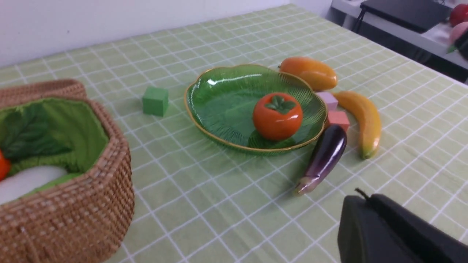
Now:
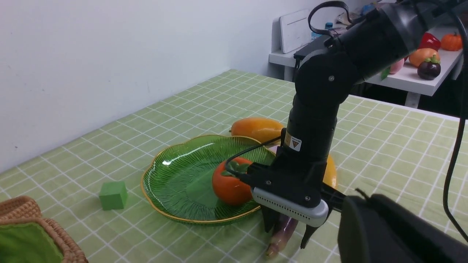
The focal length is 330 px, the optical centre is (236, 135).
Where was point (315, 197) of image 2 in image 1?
moved
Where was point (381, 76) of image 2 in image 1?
[448, 49]
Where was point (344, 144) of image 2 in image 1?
[394, 108]
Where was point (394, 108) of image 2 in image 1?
[454, 85]
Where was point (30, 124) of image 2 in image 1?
[85, 11]
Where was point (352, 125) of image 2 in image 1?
[406, 91]
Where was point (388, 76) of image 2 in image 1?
[455, 51]
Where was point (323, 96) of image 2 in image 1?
moved
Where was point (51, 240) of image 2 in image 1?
[99, 122]
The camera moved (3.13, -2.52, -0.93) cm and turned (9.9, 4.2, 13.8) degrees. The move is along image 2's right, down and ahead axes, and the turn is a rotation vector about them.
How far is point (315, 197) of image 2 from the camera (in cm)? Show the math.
Same point in image 1: it moved, so can't triangulate
Estimated depth ≈ 37.6 cm
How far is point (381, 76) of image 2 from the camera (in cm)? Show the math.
Same point in image 1: (448, 49)
Lens distortion: small
Corrected for the turn = (448, 49) rotated by (-9.9, -4.2, -13.8) degrees = (390, 68)
Shift in x = 390 − 381 = 9 px, too small to triangulate
Estimated depth ≈ 105.5 cm
